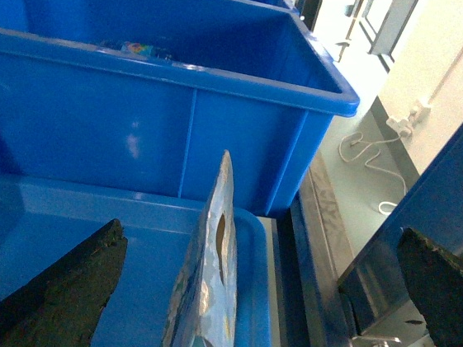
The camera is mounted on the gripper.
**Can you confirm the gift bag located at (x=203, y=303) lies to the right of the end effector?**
no

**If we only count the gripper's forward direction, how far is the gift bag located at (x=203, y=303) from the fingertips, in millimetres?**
20mm

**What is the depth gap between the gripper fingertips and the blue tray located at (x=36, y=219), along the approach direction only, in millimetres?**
176mm

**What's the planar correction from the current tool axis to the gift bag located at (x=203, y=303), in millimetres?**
22mm to the left; 63mm down

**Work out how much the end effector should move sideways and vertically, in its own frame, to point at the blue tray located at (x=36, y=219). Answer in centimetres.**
20.9cm to the left; 15.3cm down

